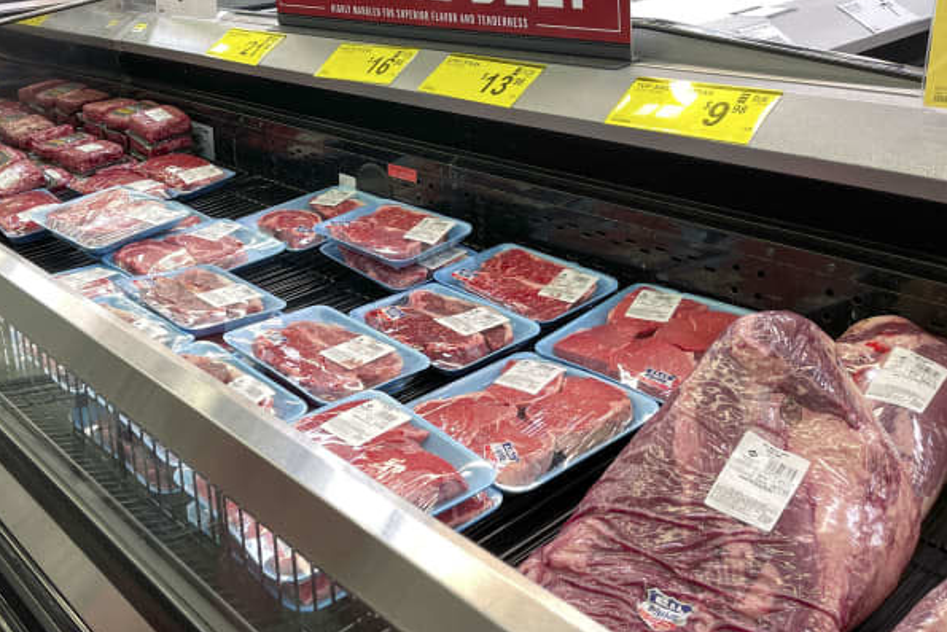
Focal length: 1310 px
The real width of the white price card at column 756, row 483 is roughly 0.3ft.
The direct distance between the red raw beef at column 317, row 368 and the white price card at column 756, row 483 works out to 1.9ft.
The object referred to as the yellow price tag at column 694, row 109 is roughly 0.5ft long.
